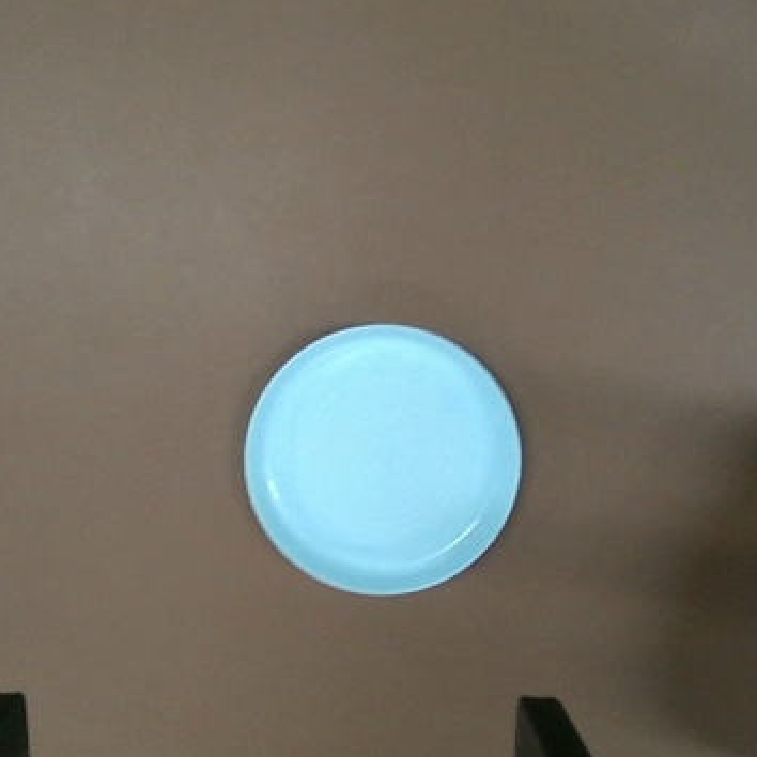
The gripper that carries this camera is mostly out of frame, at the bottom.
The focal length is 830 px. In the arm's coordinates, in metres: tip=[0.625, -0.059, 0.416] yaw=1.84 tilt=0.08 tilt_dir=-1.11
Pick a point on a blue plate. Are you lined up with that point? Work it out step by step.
Blue plate: pixel (385, 437)
Where the gripper would land: (357, 457)
Error right in the image ≈ 0.019 m
Error up in the image ≈ 0.013 m
Image right, in the arm's axes = (cos(yaw), sin(yaw)) = (cos(1.84), sin(1.84)) = (-0.266, 0.964)
Image up, in the arm's axes = (-sin(yaw), cos(yaw)) = (-0.964, -0.266)
Move = error right * image right + error up * image up = 0.019 * (-0.266, 0.964) + 0.013 * (-0.964, -0.266) = (-0.018, 0.015) m
New position = tip + move = (0.625, -0.059) + (-0.018, 0.015) = (0.607, -0.044) m
Length of the move = sqrt((-0.018)^2 + 0.015^2) = 0.023 m
Lined up (within 0.02 m)? 0.023 >= 0.02, so no
